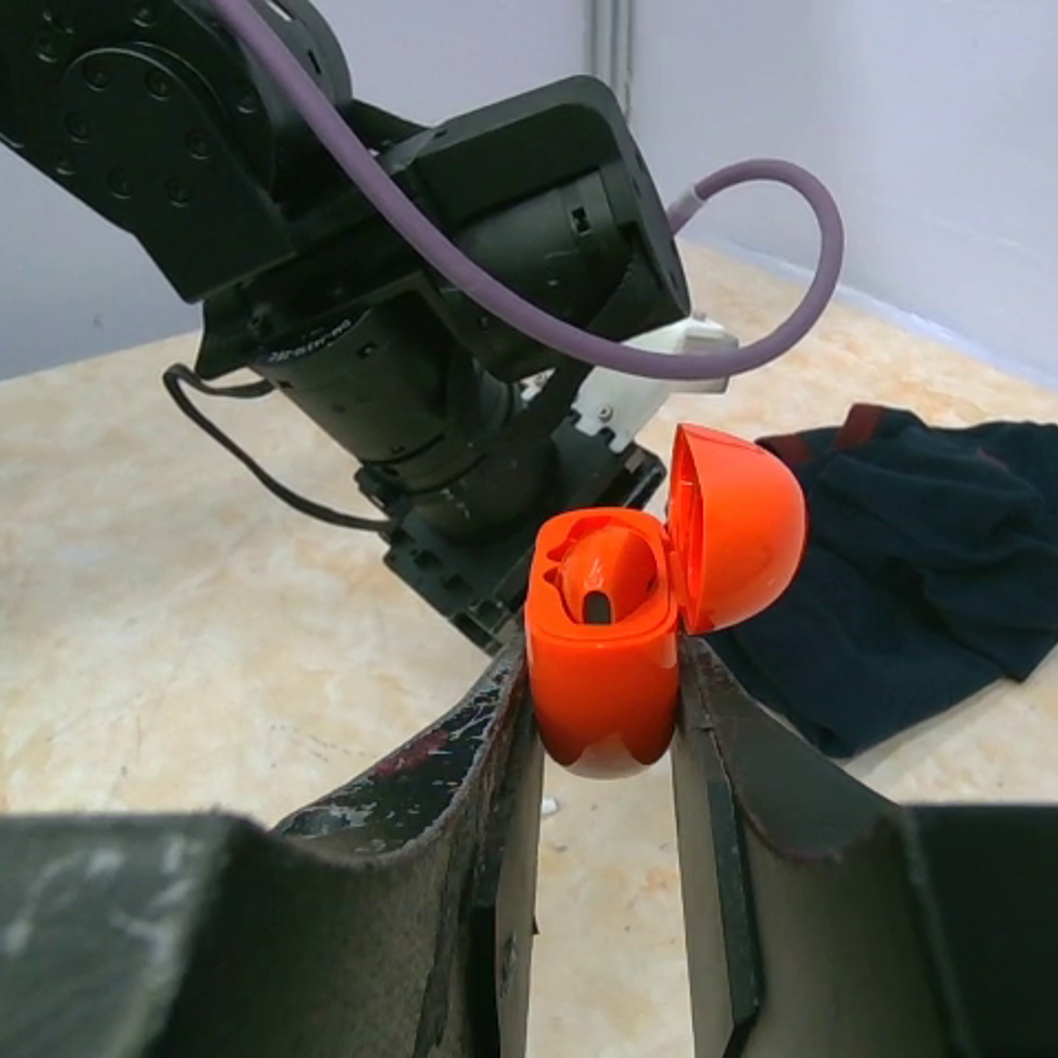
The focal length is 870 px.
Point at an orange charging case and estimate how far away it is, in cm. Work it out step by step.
Position in the image: (624, 583)
Opposite edges: (540, 726), (748, 444)
Span in pixels = √((748 - 540)² + (726 - 444)²) = 350 px
Real span ≈ 4.7 cm
Distance from the camera = focal length · real span / span in pixels = 870 · 4.7 / 350 = 11.7 cm
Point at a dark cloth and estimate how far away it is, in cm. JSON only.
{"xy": [962, 549], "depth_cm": 39.2}
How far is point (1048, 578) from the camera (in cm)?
39.6
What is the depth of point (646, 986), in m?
0.294
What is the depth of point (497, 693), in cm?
11.5
